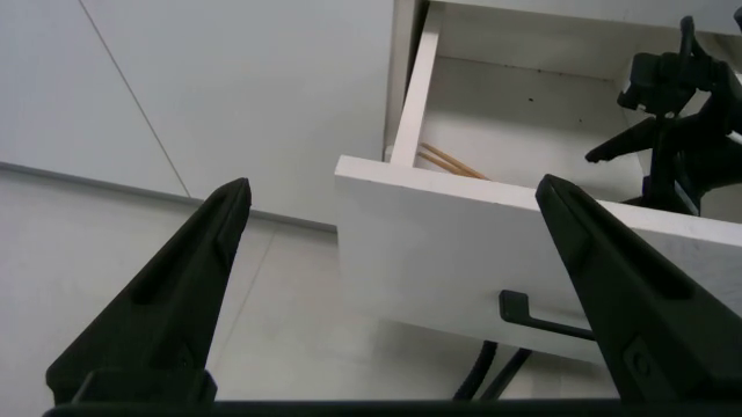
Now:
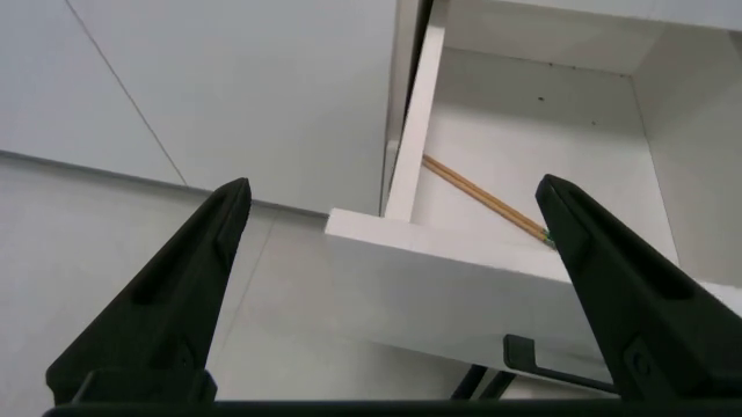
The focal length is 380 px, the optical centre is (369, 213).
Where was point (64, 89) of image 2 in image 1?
[74, 102]
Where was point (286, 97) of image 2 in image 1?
[288, 104]
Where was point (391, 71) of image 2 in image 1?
[387, 75]
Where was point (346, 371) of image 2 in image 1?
[347, 376]
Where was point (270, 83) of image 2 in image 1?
[273, 91]
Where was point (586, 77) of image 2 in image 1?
[572, 83]
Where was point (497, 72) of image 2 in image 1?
[488, 80]
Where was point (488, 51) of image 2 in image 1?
[479, 61]
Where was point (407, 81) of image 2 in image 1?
[403, 85]
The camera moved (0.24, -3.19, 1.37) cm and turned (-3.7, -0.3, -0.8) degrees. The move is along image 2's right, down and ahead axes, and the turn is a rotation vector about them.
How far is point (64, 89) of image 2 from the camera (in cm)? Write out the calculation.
In image 1: (74, 102)
Lens distortion: small
With the camera's turn undone = (74, 102) rotated by (3.7, 0.3, 0.8) degrees = (73, 71)
Shift in y = 71 − 89 = -18 px
Pixels from centre = 71 − 213 = -142 px
Depth = (focal length × move down − pixels from centre × move ahead) / shift = (380 × (-3.19) − (-142) × 1.37) / (-18) = (-1212.2 − (-194.54)) / (-18) = -1017.66 / (-18) = 56.5 cm
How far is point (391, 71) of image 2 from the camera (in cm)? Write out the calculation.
In image 1: (387, 75)
Lens distortion: small
With the camera's turn undone = (387, 75) rotated by (3.7, 0.3, 0.8) degrees = (392, 47)
Shift in y = 47 − 71 = -24 px
Pixels from centre = 47 − 213 = -166 px
Depth = (focal length × move down − pixels from centre × move ahead) / shift = (380 × (-3.19) − (-166) × 1.37) / (-24) = (-1212.2 − (-227.42)) / (-24) = -984.78 / (-24) = 41.0 cm
